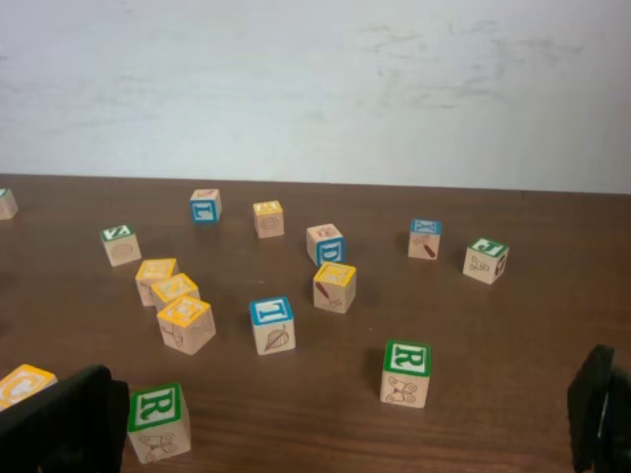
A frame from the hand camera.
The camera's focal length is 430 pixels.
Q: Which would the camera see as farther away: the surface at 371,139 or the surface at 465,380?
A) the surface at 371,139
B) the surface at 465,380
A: A)
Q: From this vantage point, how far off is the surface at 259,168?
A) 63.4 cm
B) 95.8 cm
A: A)
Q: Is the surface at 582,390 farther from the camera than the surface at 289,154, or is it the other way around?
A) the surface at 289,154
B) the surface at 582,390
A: A)
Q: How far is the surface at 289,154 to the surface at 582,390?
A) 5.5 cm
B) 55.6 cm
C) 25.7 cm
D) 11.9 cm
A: B)
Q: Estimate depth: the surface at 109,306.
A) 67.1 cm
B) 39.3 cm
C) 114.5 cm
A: B)
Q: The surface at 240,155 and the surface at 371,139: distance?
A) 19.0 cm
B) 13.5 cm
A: A)
